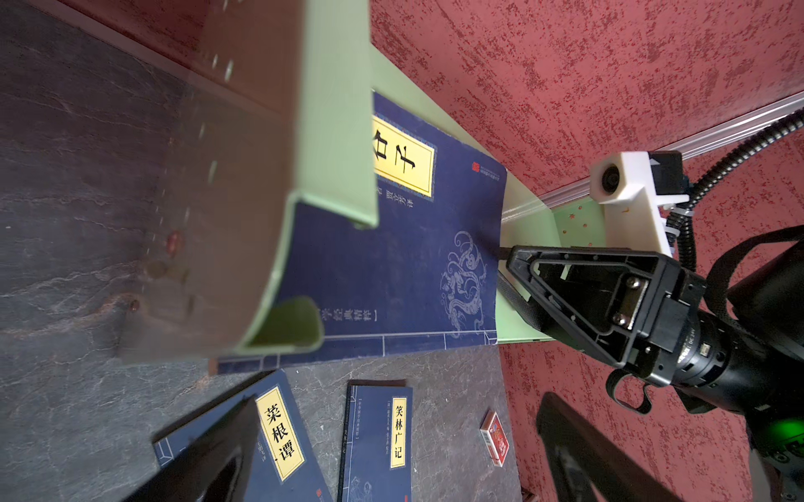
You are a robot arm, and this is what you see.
Q1. If the items were numbered upward starting from the bottom of the picture, which of the labelled book at 400,283 or the navy book at 375,459 gets the larger number? Answer in JSON.
A1. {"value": "the labelled book"}

Q2. After applying np.flipud to the image, which would appear higher, the labelled book at 400,283 or the navy book at 375,459? Answer in JSON.
A2. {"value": "the navy book"}

